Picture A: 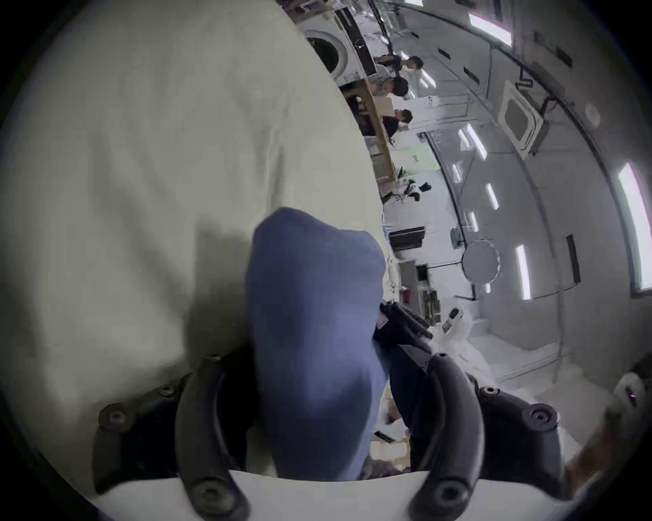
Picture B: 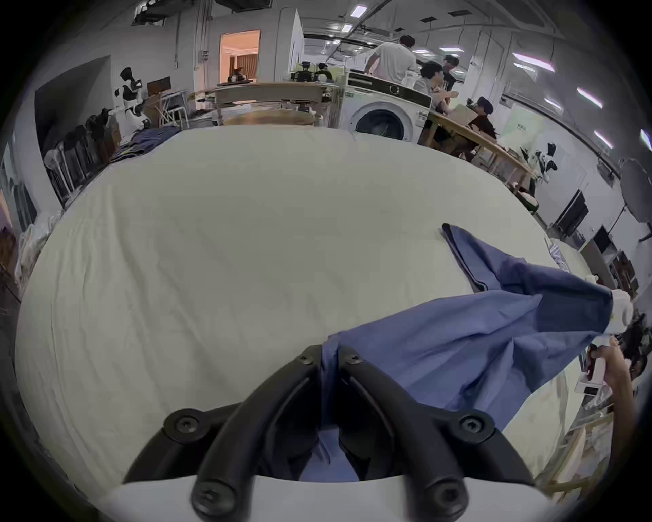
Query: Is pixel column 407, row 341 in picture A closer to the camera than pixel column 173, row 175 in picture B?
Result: yep
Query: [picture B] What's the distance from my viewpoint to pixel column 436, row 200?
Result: about 15.0 inches
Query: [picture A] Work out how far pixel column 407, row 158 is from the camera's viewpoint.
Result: about 181.5 inches
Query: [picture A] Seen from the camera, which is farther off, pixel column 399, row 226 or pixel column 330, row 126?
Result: pixel column 399, row 226
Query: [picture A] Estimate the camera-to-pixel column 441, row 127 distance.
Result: about 199.0 inches
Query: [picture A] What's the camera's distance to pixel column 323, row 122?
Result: about 10.4 inches
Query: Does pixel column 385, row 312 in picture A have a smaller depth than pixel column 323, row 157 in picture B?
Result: yep
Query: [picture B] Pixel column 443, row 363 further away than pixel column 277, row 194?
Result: nope
